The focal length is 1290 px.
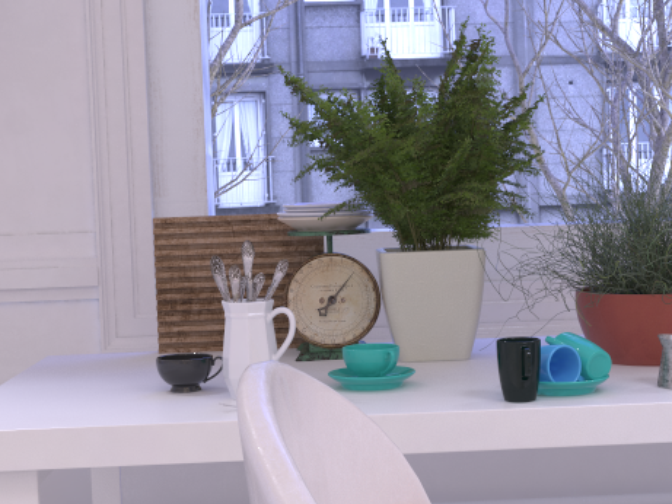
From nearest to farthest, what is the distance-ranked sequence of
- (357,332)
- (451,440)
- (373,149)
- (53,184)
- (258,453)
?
(258,453)
(451,440)
(373,149)
(357,332)
(53,184)

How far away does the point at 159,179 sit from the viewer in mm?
2585

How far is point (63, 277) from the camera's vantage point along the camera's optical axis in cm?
253

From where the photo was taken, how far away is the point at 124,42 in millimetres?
2534

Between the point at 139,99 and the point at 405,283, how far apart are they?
2.71 feet

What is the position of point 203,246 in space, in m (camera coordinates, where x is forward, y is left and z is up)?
(2.25, 0.23, 0.01)

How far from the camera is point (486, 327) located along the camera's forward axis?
2566 mm

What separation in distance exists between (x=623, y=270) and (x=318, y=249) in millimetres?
574

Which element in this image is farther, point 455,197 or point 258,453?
point 455,197

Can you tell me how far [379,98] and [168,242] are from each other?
49cm

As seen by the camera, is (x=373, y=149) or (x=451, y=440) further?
(x=373, y=149)

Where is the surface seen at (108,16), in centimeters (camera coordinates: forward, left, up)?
(253, 44, 46)

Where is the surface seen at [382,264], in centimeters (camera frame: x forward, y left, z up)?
(198, -7, -2)

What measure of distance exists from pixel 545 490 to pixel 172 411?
1.18 metres

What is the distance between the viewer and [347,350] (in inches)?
69.1

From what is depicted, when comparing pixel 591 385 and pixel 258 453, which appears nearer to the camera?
pixel 258 453

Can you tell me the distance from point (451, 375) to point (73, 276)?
96 centimetres

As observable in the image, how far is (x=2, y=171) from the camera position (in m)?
2.54

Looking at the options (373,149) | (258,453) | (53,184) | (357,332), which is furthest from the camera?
(53,184)

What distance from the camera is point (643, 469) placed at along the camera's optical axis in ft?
8.52

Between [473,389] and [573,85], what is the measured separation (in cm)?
438

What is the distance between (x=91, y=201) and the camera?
255cm

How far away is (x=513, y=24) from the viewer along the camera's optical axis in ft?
19.3
